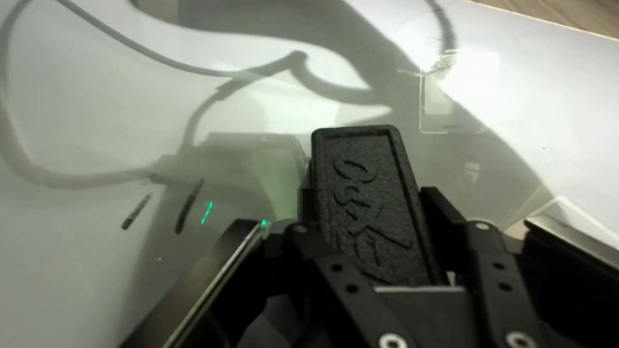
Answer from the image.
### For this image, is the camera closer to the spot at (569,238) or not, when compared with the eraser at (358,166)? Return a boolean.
true

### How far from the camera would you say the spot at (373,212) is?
14.9 cm

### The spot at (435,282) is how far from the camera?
12.7 cm

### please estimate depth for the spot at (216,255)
10.6 cm

